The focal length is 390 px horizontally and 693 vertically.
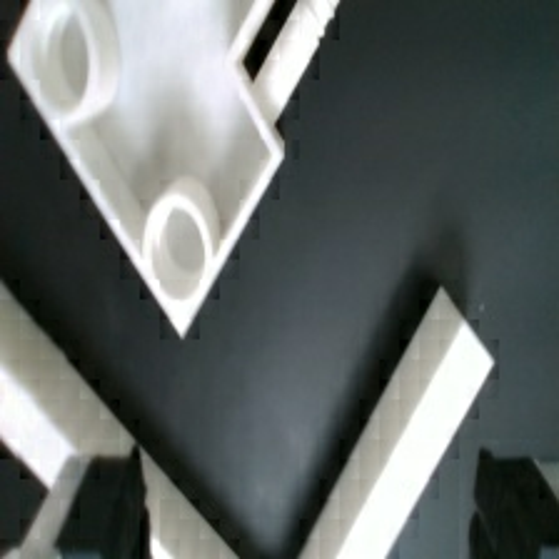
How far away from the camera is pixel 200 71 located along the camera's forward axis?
19.8 centimetres

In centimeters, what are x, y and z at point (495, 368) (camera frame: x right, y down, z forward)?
(12.1, 3.0, 22.6)

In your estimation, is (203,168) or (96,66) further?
(203,168)

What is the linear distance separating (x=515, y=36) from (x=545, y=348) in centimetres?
10.0

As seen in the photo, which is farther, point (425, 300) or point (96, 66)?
point (425, 300)

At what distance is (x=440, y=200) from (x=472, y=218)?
0.019 meters

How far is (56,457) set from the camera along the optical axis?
0.676 ft

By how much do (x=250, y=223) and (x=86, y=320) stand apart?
0.099 m

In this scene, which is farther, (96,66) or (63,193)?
(63,193)

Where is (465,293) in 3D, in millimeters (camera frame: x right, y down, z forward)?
(101, 6, 219)

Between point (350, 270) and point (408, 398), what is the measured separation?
1.89 inches

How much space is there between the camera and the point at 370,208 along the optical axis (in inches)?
8.31

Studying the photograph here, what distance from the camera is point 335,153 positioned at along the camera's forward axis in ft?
0.677

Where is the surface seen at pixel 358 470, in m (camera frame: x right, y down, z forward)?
(0.042, 0.062, 0.223)

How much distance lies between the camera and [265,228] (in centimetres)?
21.3

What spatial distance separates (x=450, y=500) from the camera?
9.50 inches

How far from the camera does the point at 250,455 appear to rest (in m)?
0.237

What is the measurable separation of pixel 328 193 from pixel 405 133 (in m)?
0.043

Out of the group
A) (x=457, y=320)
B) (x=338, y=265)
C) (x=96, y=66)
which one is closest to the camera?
(x=96, y=66)

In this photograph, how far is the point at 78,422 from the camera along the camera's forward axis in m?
0.213

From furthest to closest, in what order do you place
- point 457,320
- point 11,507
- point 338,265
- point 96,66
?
point 11,507 > point 338,265 > point 457,320 > point 96,66

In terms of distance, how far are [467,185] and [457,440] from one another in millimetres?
86

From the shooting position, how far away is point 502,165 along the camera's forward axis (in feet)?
0.680
